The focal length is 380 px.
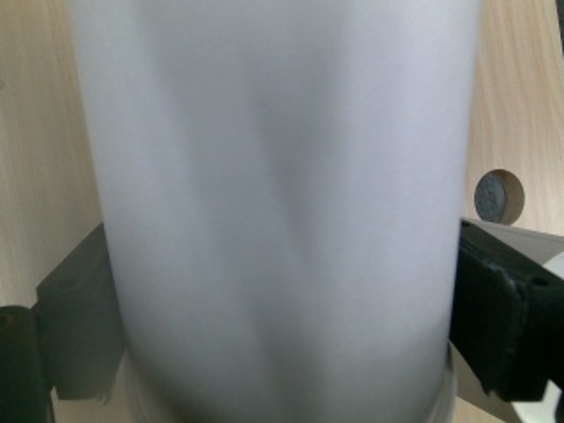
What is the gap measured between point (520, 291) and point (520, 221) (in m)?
0.332

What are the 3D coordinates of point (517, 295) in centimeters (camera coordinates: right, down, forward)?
(3.8, 1.4, 6.6)

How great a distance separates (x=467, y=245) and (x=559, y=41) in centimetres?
38.6

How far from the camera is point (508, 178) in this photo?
1.162ft

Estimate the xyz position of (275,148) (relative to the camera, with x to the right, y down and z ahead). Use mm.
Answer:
(-1, -7, 45)

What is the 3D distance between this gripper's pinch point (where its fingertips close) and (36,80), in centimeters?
22.7

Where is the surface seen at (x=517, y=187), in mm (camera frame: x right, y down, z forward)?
(205, -21, 354)

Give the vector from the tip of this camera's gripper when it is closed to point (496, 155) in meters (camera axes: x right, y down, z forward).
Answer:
(0.184, -0.054, 0.231)

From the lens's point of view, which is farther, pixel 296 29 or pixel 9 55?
pixel 9 55

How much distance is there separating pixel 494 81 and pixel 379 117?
35.4 cm

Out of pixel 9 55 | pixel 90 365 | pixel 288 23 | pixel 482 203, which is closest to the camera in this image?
pixel 288 23

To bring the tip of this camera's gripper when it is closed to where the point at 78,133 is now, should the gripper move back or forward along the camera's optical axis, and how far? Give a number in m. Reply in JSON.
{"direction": "forward", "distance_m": 0.136}

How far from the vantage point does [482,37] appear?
0.339m

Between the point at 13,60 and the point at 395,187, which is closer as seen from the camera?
the point at 395,187

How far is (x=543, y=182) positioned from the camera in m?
0.357

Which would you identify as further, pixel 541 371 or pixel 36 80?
pixel 36 80

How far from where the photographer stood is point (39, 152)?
24.2 cm

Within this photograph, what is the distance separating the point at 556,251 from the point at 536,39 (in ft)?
1.080

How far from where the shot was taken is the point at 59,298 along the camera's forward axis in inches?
2.31

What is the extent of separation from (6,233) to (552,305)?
0.285m

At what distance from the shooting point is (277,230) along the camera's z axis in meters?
0.047

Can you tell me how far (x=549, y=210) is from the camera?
1.177ft

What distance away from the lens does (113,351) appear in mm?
65

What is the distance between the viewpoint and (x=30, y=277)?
24.3 cm

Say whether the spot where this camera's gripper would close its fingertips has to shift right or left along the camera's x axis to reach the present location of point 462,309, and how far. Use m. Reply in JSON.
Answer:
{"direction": "right", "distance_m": 0.036}

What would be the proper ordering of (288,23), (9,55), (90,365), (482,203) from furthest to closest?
(482,203)
(9,55)
(90,365)
(288,23)
